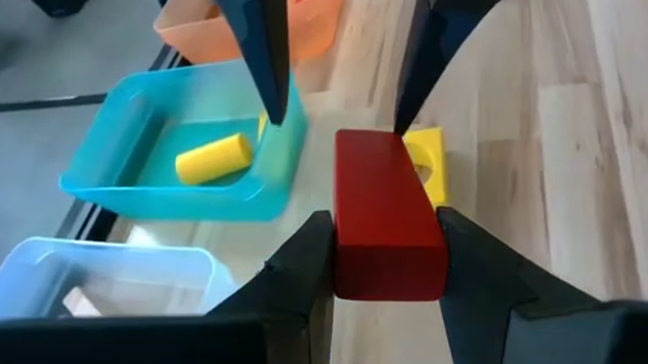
Prompt: In the camera image, which way does the gripper travel when it goes straight from the red bar block located at (392, 253) over to the yellow cylinder located at (217, 159): left or right?
Response: left

Prompt: If you spun the picture half a turn, which of the yellow cylinder located at (217, 159) or the red bar block located at (392, 253) would sit lower in the frame?
Response: the yellow cylinder

Prompt: When the yellow block located at (424, 140) is spotted before the yellow cylinder located at (217, 159) during a straight side-to-side glance across the photo, toward which side, right or left, is the glance moving?
Response: left

Prompt: A helper must lay a rope straight from the camera to one object. Which requires the longest rope, the red bar block located at (392, 253) or the yellow cylinder located at (217, 159)?
Response: the yellow cylinder

Prompt: If a banner gradually covered the image from the top down, which of the yellow block located at (424, 140) or the red bar block located at (392, 253) would be hidden first?
Response: the yellow block

Prompt: If the red bar block located at (392, 253) were moved to exactly where the yellow block located at (424, 140) is, would it look smaller in the photo?
Response: yes

